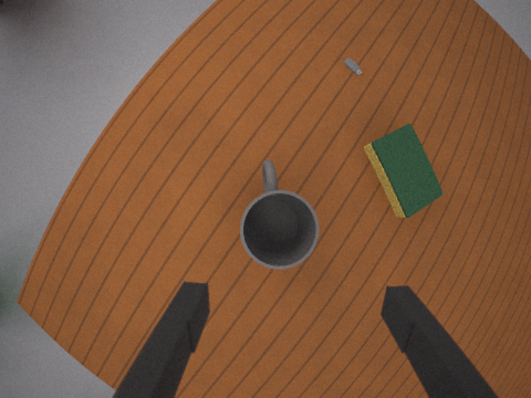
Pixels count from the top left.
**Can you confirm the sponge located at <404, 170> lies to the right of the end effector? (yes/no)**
yes

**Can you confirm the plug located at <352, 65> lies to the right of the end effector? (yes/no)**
yes

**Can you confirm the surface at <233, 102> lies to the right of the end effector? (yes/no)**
no

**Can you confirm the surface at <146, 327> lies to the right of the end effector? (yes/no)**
no

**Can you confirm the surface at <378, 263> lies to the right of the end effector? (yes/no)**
yes

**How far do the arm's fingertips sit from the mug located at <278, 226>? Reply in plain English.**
Measured from the fingertips, the mug located at <278, 226> is 25.4 centimeters away.

